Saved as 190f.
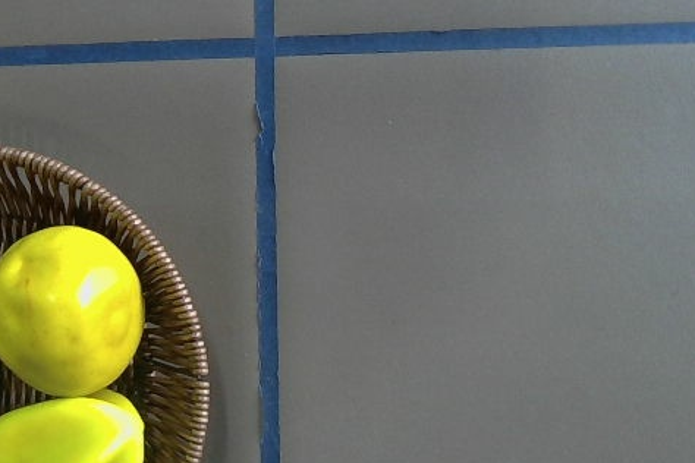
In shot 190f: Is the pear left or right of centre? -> left
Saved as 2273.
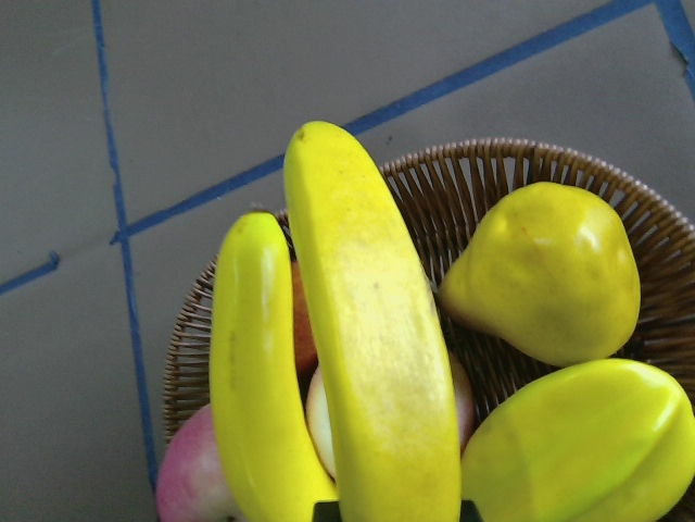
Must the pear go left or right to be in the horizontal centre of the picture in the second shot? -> left
